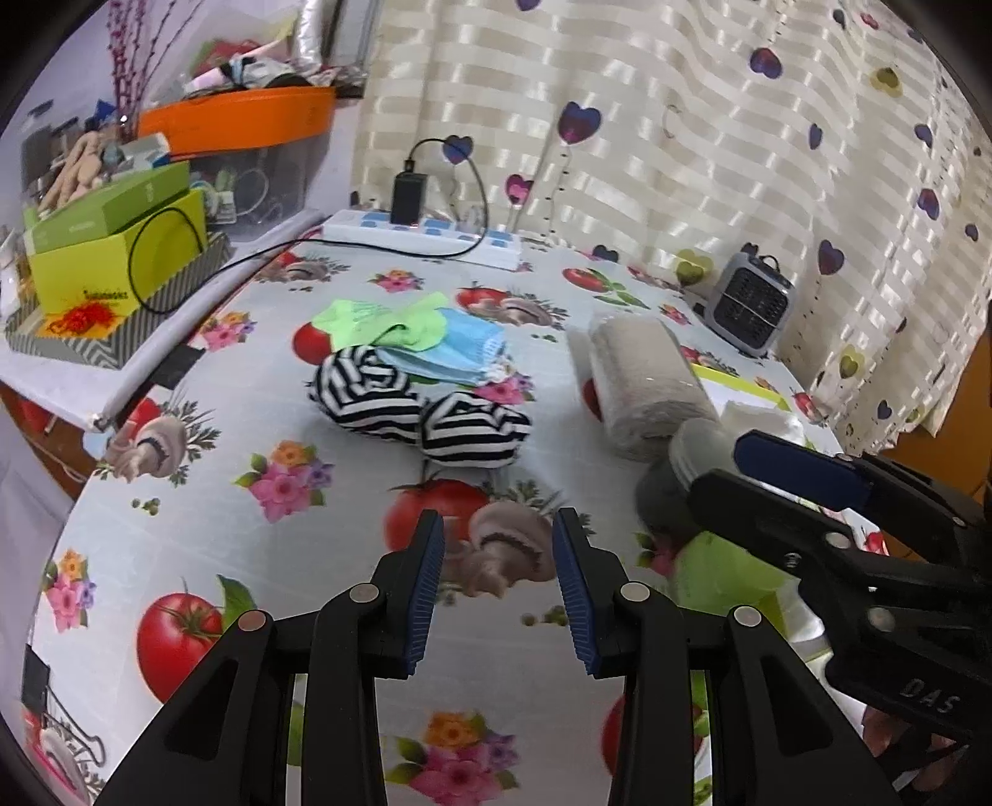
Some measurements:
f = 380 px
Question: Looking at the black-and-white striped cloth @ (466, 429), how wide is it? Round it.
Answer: roughly 0.06 meters

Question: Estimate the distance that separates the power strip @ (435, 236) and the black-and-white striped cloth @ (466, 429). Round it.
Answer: roughly 0.32 meters

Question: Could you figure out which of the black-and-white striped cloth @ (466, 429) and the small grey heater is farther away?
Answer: the small grey heater

